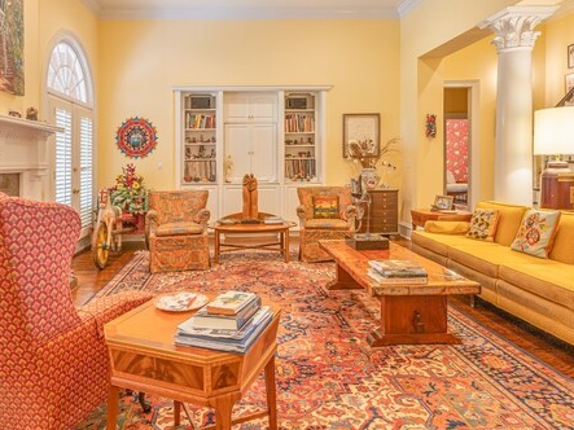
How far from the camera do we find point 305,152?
7544 millimetres

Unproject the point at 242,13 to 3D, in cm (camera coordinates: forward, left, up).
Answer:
(688, 72, 327)

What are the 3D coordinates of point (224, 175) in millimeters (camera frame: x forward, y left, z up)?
(7258, 1066, 675)

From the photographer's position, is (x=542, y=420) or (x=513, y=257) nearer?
(x=542, y=420)

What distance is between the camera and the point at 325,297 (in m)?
4.07

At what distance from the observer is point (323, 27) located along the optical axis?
7.13 m

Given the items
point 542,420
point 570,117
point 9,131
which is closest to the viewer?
point 542,420

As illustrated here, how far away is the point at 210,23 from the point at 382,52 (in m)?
2.88

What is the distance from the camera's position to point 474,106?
743 cm

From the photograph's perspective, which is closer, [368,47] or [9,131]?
[9,131]

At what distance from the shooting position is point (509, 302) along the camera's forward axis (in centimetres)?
339

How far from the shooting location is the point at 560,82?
7238 mm

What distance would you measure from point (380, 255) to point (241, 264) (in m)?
2.01

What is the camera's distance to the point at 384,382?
99.9 inches

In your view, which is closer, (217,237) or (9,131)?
(9,131)

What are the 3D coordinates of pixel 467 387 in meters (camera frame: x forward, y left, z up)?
(2.51, -0.97, -0.94)

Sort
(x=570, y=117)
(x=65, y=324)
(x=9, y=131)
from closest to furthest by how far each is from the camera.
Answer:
(x=65, y=324) < (x=9, y=131) < (x=570, y=117)

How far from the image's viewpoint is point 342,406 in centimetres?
227

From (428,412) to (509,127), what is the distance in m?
3.71

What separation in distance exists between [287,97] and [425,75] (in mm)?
2190

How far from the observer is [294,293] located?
4172mm

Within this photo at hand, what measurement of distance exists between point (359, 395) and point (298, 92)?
229 inches

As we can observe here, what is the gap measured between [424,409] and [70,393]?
167cm
